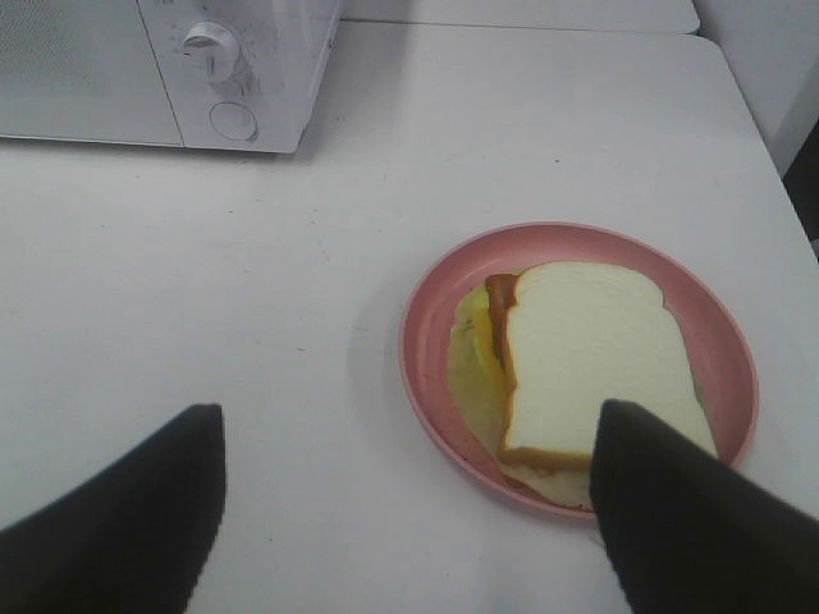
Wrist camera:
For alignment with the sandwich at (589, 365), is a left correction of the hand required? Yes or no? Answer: No.
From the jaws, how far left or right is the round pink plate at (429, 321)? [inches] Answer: 0.7 right
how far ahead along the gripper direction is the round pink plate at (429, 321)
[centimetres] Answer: 28.5
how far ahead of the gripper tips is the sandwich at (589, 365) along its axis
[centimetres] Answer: 21.4
